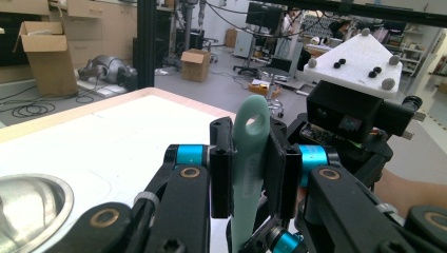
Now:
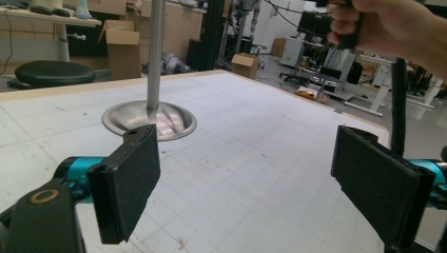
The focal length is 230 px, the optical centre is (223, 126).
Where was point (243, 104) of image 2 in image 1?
[155, 150]
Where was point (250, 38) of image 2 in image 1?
[199, 32]
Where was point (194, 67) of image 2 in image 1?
[140, 69]
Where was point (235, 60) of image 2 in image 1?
[185, 58]
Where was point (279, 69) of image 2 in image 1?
[233, 61]
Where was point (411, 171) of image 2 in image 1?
on the gripper
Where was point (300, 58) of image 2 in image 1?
[253, 49]
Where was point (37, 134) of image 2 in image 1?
out of view
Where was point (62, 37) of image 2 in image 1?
out of view
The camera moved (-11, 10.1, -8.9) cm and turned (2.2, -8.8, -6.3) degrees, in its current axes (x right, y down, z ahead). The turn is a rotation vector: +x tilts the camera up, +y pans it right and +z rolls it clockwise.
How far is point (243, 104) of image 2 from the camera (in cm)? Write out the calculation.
In image 1: (155, 150)
Lens distortion: small
Without the rotation = (155, 150) rotated by (-2.2, 8.8, 6.3) degrees = (189, 153)
Disparity in x = 189 − 243 = -54 px
Pixels from centre = 189 − 223 = -34 px
Depth = (focal length × move right − pixels from centre × move ahead) / disparity = (230 × (-11) − (-34) × (-8.9)) / (-54) = (-2530 − 302.6) / (-54) = -2832.6 / (-54) = 52.5 cm
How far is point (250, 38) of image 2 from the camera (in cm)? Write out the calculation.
In image 1: (199, 32)
Lens distortion: small
Without the rotation = (199, 32) rotated by (-2.2, 8.8, 6.3) degrees = (244, 42)
Disparity in x = 244 − 250 = -6 px, too small to triangulate
Depth by eye ≈ 419.1 cm
